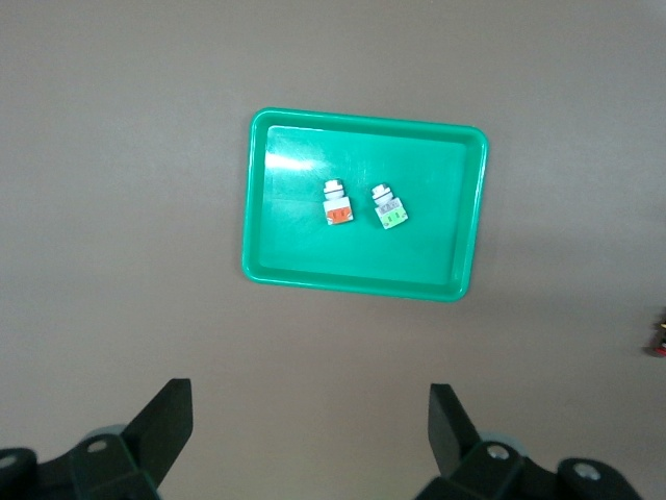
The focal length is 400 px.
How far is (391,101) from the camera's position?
22.86 inches

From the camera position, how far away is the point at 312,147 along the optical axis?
1.946 ft

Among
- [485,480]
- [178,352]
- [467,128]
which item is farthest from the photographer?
[178,352]

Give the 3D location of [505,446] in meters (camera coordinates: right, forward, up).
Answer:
(0.045, 0.107, -0.051)

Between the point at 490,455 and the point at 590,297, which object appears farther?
the point at 590,297

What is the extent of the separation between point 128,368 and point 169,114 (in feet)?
1.338

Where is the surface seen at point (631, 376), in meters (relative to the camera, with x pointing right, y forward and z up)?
(0.469, 0.636, -0.194)

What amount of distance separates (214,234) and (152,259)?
0.353 ft

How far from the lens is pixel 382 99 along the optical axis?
0.580 meters

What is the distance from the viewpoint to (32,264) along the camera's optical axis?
63.0 centimetres

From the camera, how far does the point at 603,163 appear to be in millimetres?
586

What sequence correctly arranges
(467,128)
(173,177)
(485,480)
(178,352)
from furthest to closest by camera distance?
(178,352), (173,177), (467,128), (485,480)

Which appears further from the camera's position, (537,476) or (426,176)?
(426,176)

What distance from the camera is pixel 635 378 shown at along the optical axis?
0.636 metres

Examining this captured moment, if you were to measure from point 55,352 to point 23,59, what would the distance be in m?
0.448

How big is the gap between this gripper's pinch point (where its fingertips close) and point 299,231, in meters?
0.462

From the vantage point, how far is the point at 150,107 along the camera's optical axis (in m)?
0.590

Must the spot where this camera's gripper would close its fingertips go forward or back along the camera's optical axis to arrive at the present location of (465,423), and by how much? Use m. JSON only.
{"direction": "back", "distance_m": 0.044}

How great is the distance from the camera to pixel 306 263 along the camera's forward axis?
0.621m

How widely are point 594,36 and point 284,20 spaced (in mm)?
436

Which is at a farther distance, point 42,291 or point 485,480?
point 42,291

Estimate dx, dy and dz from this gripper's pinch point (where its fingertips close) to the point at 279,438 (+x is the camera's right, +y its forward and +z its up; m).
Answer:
(-0.084, 0.502, -0.242)

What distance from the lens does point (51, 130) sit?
1.961ft

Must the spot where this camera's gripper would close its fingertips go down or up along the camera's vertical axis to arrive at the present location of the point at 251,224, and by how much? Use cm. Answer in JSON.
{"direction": "up", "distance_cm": 10.6}

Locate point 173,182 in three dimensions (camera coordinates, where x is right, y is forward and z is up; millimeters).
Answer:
(-246, 606, 108)

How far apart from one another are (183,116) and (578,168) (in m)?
0.585

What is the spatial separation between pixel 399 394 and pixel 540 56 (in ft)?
1.788
